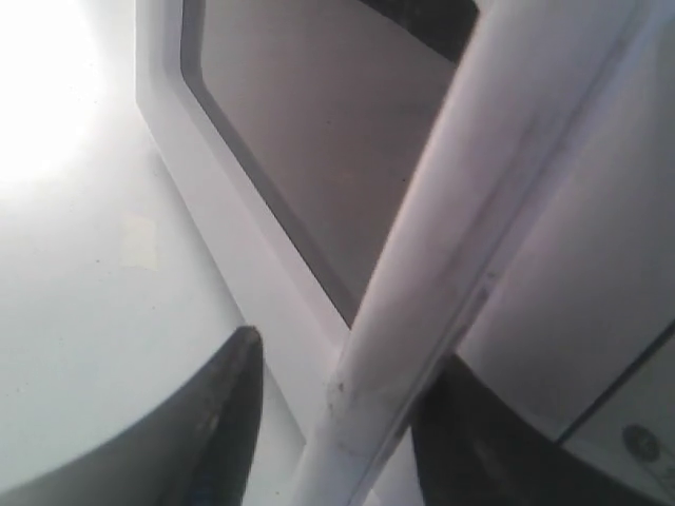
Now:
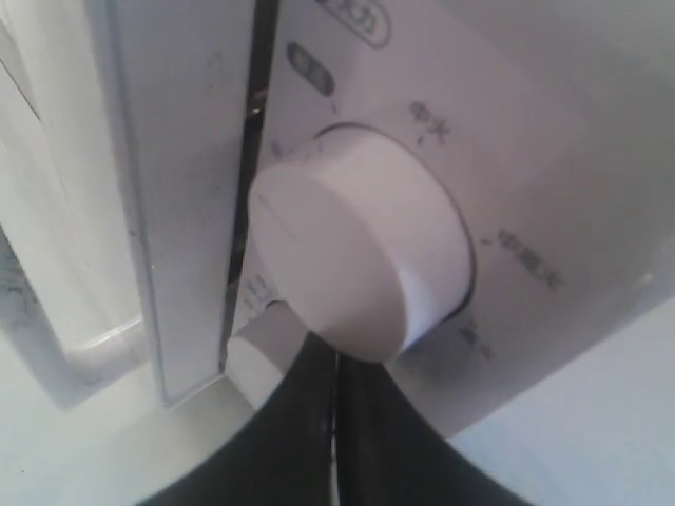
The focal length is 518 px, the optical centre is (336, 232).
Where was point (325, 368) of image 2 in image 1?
on the gripper
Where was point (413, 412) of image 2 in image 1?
on the gripper
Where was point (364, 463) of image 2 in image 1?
on the gripper
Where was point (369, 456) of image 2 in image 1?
on the gripper
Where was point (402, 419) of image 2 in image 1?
on the gripper
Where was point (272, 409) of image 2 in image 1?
on the gripper
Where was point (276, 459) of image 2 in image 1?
on the gripper
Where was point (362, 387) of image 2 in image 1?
on the gripper
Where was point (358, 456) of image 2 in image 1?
on the gripper
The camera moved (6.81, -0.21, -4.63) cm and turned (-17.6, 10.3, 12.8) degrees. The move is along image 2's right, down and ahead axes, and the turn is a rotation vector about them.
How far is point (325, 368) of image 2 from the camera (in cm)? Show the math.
In image 1: it moves with the camera, so can't triangulate
Depth ≈ 9.6 cm
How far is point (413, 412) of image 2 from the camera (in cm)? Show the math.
In image 1: it moves with the camera, so can't triangulate
Depth ≈ 8.3 cm
